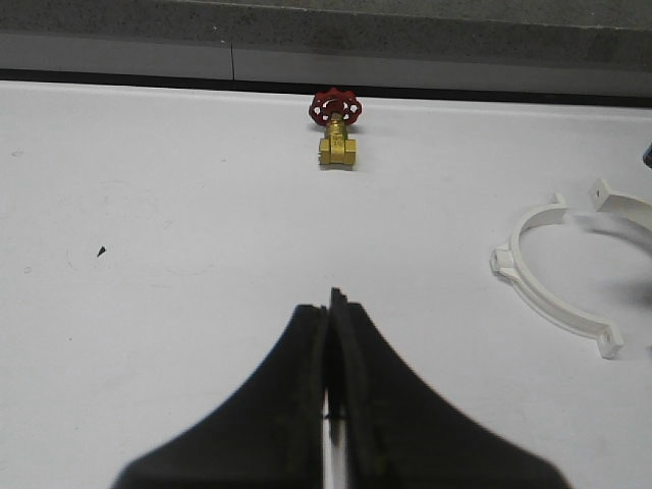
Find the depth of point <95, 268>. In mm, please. Approximately 376 mm
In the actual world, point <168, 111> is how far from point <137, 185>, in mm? Approximately 111 mm
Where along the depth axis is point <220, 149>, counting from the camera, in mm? Approximately 480 mm
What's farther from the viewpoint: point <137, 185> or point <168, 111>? Point <168, 111>
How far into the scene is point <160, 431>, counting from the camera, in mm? Approximately 301 mm
